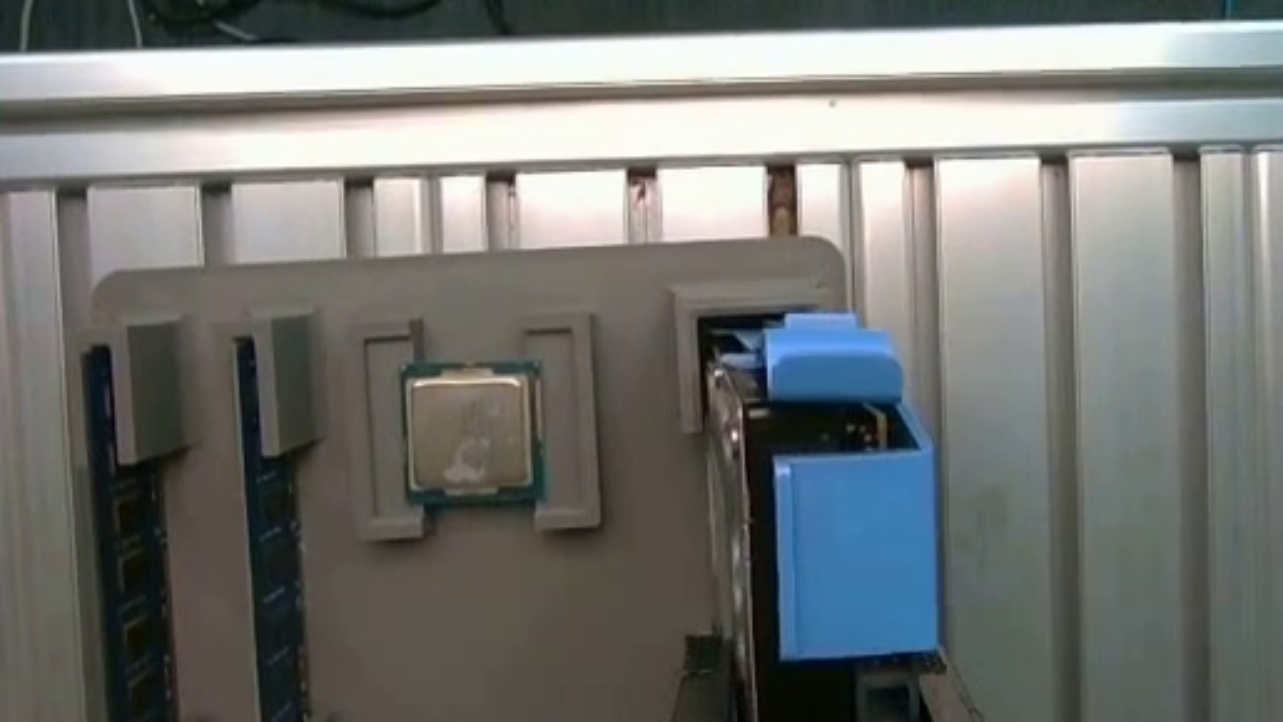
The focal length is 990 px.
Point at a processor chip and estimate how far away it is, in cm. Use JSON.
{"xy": [469, 431], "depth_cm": 25.9}
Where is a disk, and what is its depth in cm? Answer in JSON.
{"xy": [850, 514], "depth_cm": 12.6}
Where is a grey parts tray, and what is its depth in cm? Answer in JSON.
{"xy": [616, 561], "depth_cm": 27.3}
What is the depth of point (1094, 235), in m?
0.288
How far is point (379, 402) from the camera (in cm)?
26.2
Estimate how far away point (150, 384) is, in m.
0.251
